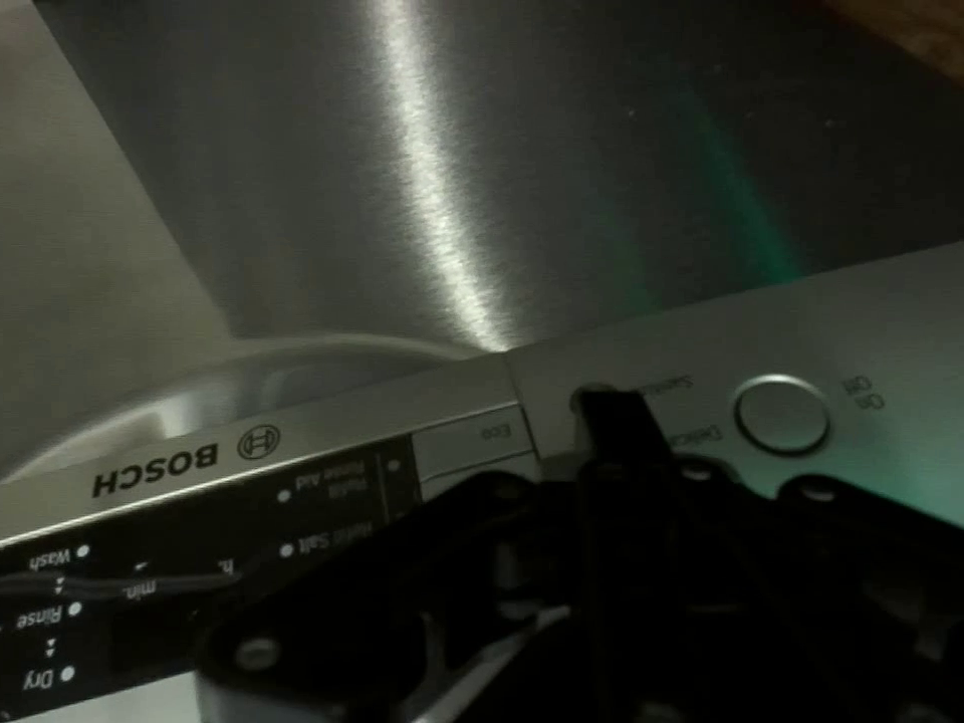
Q: Always grabbing the leftmost remaining item in view, which of the round button @ <783, 420> or the dark display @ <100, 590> gets picked second?
A. the dark display
B. the round button
A: B.
Q: If the dark display and the round button @ <783, 420> were packed in a box in reverse order from how the photo shows them, which side would the dark display be on, left or right?
A. right
B. left
A: A.
